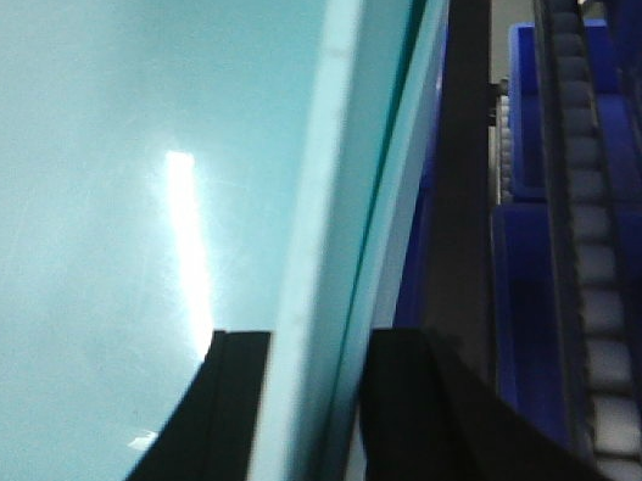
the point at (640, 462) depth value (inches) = 13.5
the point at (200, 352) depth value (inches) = 7.1
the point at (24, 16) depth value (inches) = 7.9
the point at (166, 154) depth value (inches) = 7.2
